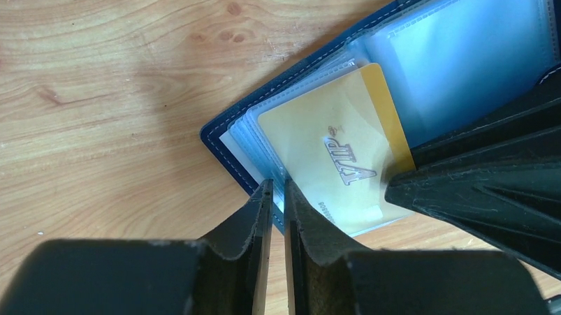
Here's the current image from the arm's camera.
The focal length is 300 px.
Give the 3D coordinates of the yellowish credit card relative to the camera origin, in centimetres, with the axis convention x forward, y left, z up.
(13.0, -2.3, 0.8)

